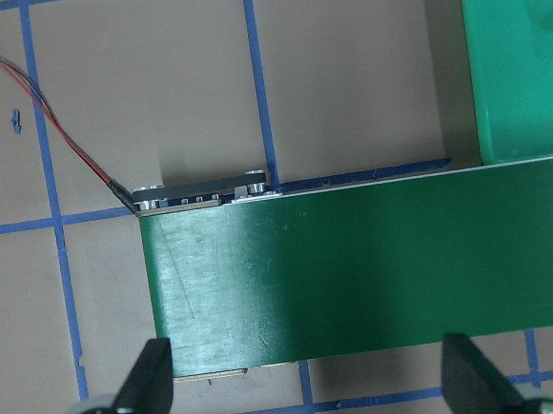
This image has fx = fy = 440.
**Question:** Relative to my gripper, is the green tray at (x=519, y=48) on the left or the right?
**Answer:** right

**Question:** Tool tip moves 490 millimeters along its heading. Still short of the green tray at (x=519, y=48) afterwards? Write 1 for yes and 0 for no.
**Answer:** 0

